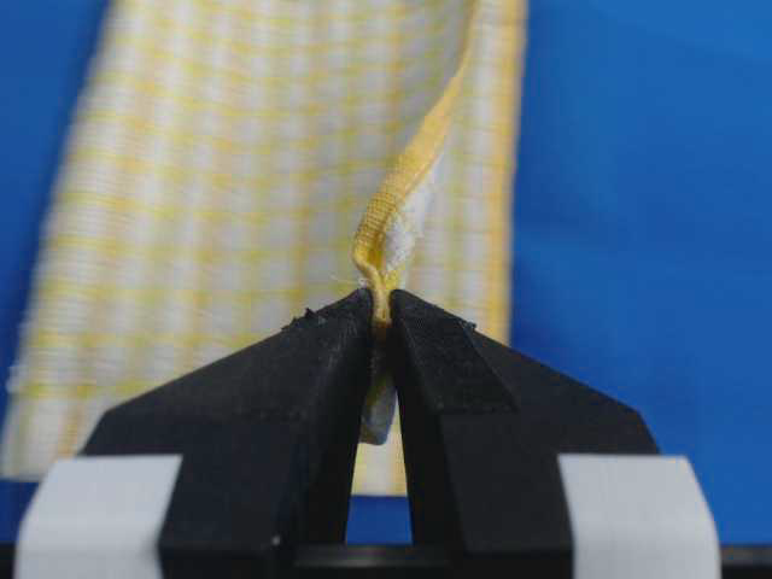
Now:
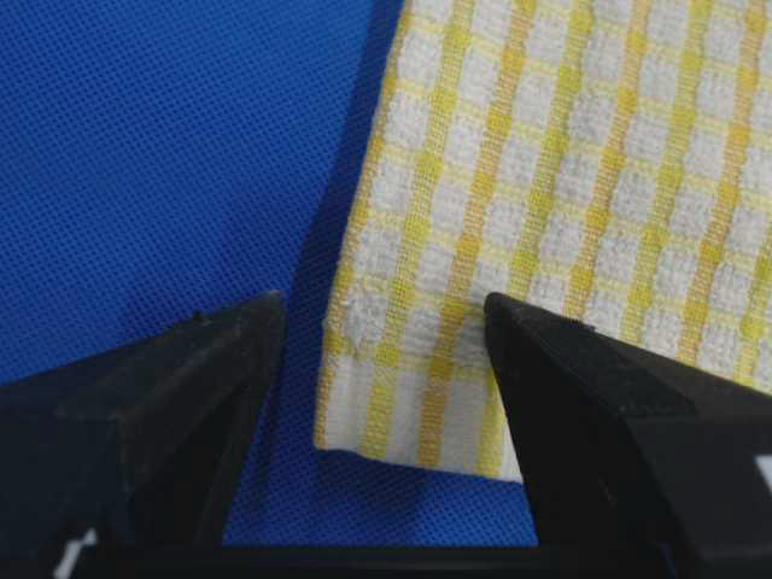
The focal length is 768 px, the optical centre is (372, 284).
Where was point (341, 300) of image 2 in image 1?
[49, 349]
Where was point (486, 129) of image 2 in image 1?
[158, 217]
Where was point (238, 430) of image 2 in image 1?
on the gripper
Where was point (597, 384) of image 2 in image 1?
on the gripper
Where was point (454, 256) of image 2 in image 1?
[139, 306]
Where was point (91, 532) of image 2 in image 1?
on the gripper
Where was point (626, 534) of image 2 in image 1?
on the gripper
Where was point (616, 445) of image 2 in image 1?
on the gripper
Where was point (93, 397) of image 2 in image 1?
on the gripper
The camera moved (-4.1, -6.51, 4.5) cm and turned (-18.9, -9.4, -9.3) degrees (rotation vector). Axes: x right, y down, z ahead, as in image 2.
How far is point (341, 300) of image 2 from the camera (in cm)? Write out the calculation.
Match in image 1: (49, 349)
Lens distortion: small
Without the rotation = (49, 349) rotated by (18.9, 9.4, 9.3) degrees = (195, 53)
Shift in y = 53 - 300 = -247 px
Pixels from centre = 53 - 284 = -231 px
Depth = (focal length * move down - pixels from centre * move ahead) / shift = (768 * (-6.51) - (-231) * 4.5) / (-247) = (-4999.68 - (-1039.5)) / (-247) = -3960.18 / (-247) = 16.0 cm
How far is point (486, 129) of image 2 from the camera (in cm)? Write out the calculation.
Match in image 1: (158, 217)
Lens distortion: small
Without the rotation = (158, 217) rotated by (18.9, 9.4, 9.3) degrees = (312, -76)
Shift in y = -76 - 129 = -205 px
Pixels from centre = -76 - 284 = -360 px
Depth = (focal length * move down - pixels from centre * move ahead) / shift = (768 * (-6.51) - (-360) * 4.5) / (-205) = (-4999.68 - (-1620)) / (-205) = -3379.68 / (-205) = 16.5 cm
